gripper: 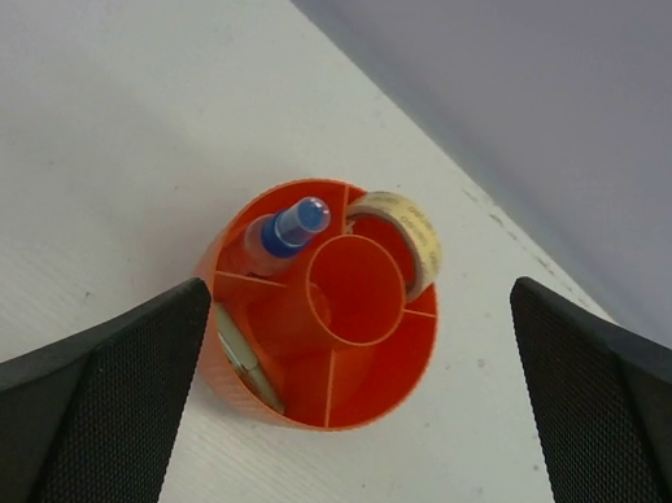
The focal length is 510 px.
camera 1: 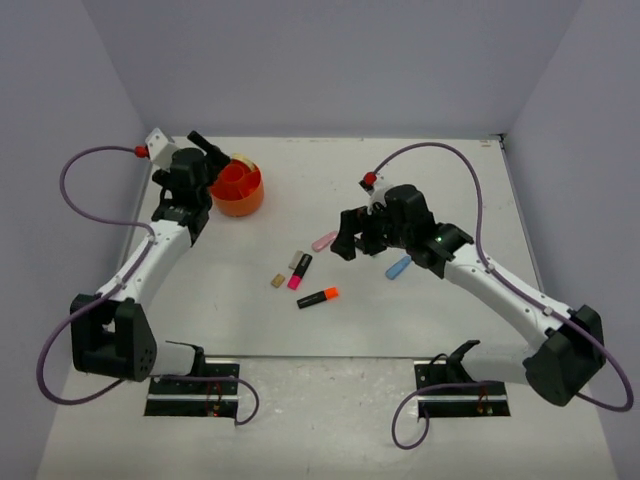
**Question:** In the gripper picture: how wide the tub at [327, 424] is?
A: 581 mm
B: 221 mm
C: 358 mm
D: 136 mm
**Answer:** D: 136 mm

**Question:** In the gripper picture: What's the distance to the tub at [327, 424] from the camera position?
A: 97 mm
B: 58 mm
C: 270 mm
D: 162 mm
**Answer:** C: 270 mm

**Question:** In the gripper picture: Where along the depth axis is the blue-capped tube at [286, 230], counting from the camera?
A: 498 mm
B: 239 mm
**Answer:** B: 239 mm

